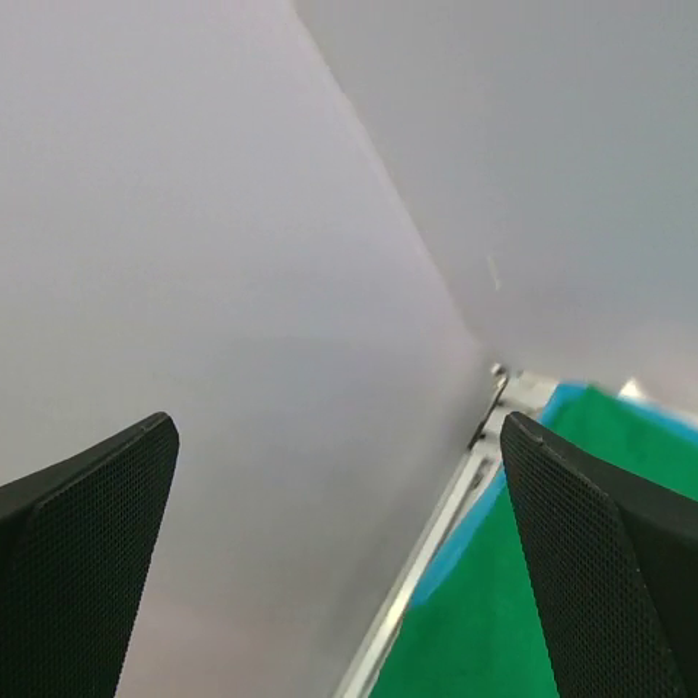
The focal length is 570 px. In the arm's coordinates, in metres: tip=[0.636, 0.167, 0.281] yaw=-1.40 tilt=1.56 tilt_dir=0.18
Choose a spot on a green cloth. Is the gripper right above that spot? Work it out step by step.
Green cloth: at (470, 643)
Spot straight below the gripper: (474, 574)
Offset right in the picture ≈ -0.005 m
Offset up in the picture ≈ -0.027 m
Picture right, in the arm's axes = (cos(yaw), sin(yaw)) = (cos(-1.40), sin(-1.40)) = (0.170, -0.985)
Picture up, in the arm's axes = (-sin(yaw), cos(yaw)) = (0.985, 0.170)
Move = offset right · picture right + offset up · picture up = -0.005 · (0.170, -0.985) + (-0.027) · (0.985, 0.170) = (-0.027, 0.000) m
Goal = tip + move = (0.636, 0.167) + (-0.027, 0.000) = (0.609, 0.167) m
Distance to move = √((-0.027)² + 0.000²) = 0.027 m
Lined up (within 0.02 m)? 0.027 ≥ 0.02, so no
